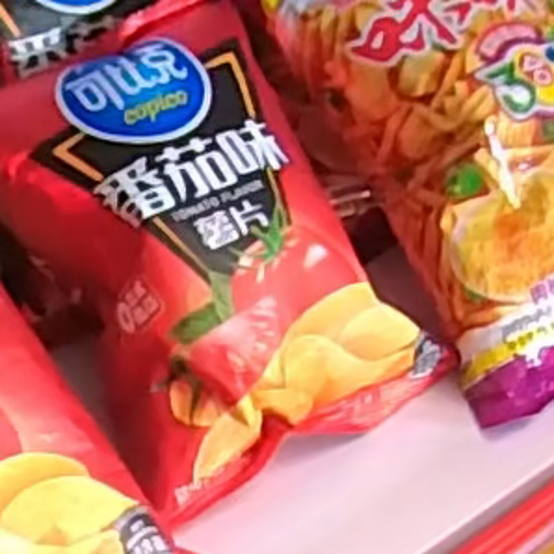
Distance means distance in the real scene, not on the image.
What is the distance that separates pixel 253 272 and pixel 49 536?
11.0 cm

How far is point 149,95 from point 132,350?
8.8 cm

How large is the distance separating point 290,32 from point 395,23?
0.04 m

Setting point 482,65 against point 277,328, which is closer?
point 277,328

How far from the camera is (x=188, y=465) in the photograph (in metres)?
0.35

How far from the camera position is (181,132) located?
1.215 ft

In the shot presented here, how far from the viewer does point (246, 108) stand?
15.26 inches

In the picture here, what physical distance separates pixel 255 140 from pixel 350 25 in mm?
67

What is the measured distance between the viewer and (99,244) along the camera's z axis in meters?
0.36

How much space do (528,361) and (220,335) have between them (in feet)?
0.40

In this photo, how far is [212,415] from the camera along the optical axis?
13.91 inches

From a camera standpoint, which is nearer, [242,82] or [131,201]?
[131,201]

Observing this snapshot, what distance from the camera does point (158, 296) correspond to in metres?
0.35

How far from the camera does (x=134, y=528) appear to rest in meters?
0.32

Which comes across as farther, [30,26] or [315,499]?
[30,26]

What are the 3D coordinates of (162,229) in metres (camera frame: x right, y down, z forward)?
(-0.037, -0.015, 0.350)

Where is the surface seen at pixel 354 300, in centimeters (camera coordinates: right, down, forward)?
(2.7, 0.8, 37.0)

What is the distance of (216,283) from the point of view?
35.0 cm

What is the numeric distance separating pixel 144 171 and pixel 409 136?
0.365 ft

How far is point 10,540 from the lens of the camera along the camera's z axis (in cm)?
29.7

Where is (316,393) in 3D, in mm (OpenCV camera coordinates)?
(14, 41, 370)
